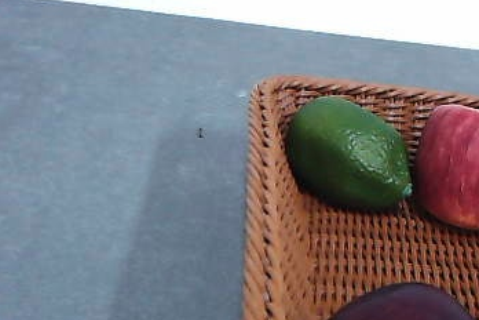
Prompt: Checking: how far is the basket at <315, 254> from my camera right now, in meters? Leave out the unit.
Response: 0.336

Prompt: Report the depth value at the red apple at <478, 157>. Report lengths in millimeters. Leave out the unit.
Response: 337

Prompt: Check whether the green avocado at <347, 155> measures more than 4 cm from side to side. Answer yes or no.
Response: Yes.

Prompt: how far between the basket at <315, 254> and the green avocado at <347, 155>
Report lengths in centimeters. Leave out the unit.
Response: 5.9

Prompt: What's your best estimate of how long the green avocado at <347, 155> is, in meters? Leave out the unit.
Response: 0.081

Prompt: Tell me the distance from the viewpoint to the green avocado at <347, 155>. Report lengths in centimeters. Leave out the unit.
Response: 35.0

